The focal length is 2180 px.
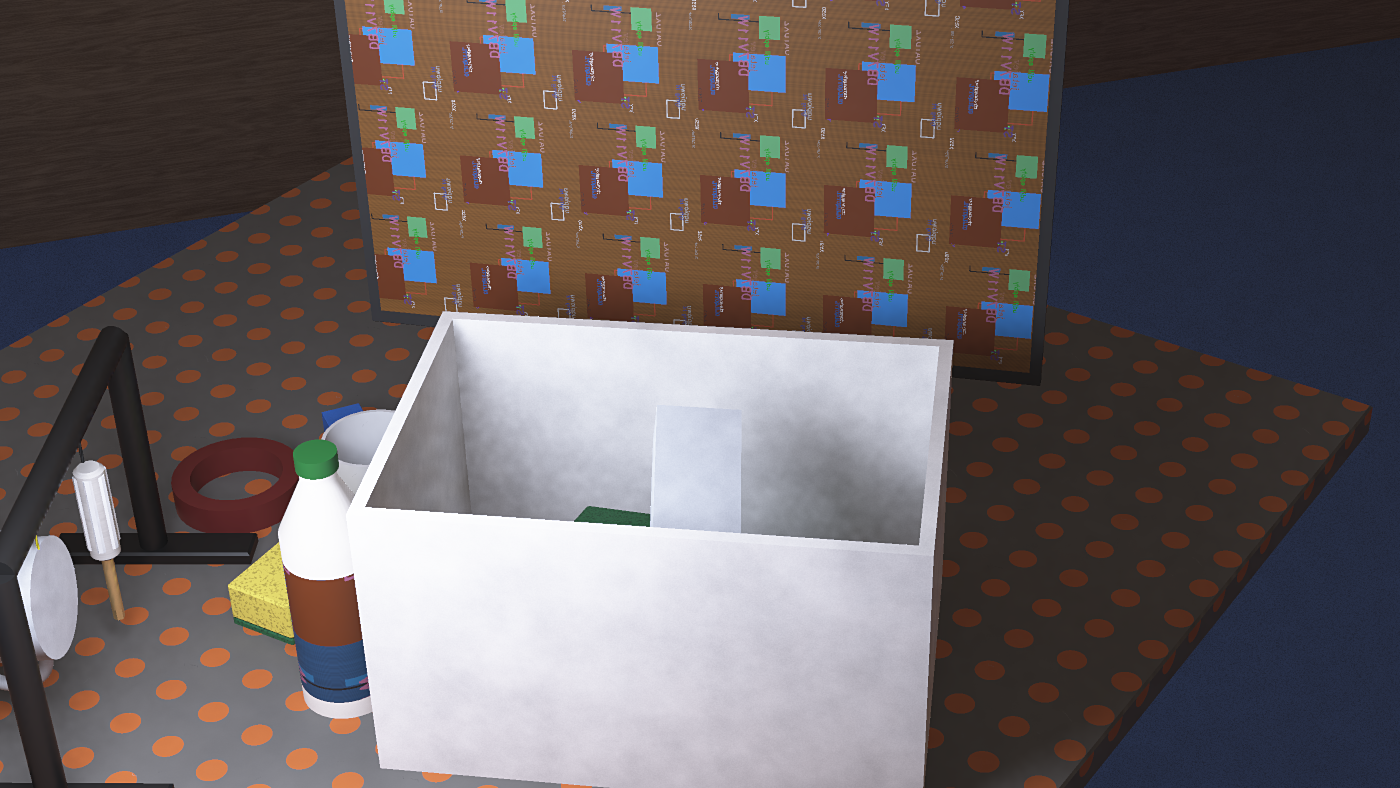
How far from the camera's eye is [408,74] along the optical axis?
166.2 cm

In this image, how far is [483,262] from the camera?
5.708 ft

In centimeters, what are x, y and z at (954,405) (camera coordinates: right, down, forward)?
(22.3, 1.0, 190.7)

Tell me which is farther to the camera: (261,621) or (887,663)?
(261,621)

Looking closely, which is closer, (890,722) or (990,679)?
(890,722)

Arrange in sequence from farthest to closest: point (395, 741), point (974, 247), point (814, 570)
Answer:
1. point (974, 247)
2. point (395, 741)
3. point (814, 570)

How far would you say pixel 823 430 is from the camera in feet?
5.336

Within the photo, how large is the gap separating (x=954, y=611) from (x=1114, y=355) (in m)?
0.406

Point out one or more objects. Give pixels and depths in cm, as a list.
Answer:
- screwdriver [99, 524]: 157.6 cm

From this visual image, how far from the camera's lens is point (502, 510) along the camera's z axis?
67.38 inches

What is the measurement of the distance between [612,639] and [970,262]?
0.423 meters

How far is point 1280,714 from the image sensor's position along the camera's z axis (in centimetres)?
285.8

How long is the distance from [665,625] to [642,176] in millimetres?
399

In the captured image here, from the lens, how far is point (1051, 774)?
1.513m

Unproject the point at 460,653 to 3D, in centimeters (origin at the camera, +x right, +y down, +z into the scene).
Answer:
(-16.1, 17.4, 146.5)

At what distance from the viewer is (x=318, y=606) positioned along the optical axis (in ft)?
4.997

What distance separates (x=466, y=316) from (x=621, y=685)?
1.065 ft

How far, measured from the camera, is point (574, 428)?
165.9cm
